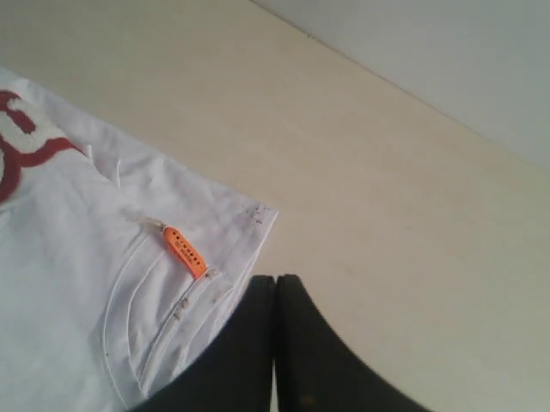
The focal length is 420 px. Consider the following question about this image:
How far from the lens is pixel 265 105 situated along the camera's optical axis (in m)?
0.459

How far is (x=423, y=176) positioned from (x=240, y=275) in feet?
0.773

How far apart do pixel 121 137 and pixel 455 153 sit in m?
0.366

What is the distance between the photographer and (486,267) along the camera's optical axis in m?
0.449

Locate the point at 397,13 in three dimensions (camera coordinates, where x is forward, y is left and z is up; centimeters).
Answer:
(41.9, -12.2, 17.3)

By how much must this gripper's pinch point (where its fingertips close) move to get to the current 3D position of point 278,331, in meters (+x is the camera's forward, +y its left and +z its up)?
(-0.023, -0.002, -0.001)

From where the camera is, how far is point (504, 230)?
471mm

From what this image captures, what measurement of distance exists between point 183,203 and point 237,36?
0.212 meters

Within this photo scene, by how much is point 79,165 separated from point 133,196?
0.171 ft

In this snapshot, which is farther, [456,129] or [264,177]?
[456,129]

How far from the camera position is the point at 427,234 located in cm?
44.7

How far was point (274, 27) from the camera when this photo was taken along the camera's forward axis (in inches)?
19.70

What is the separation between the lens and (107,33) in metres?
0.446

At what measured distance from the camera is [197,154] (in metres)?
0.419

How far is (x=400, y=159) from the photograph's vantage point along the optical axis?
1.555 ft

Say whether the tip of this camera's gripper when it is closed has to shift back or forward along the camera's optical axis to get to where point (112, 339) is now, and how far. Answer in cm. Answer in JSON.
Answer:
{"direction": "forward", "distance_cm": 21.2}

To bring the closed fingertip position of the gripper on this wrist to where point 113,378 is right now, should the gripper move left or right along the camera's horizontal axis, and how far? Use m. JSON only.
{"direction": "left", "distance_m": 0.122}

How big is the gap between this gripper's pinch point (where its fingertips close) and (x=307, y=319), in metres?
0.031

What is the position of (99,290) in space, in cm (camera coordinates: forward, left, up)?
(33.8, 13.8, -8.0)

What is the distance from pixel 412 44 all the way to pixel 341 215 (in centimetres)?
19.2

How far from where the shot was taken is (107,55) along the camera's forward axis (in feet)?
1.431

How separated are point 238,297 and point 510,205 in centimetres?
32.9

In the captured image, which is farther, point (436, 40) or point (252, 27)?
point (252, 27)

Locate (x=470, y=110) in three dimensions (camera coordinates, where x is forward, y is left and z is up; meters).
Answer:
(0.484, -0.223, 0.090)
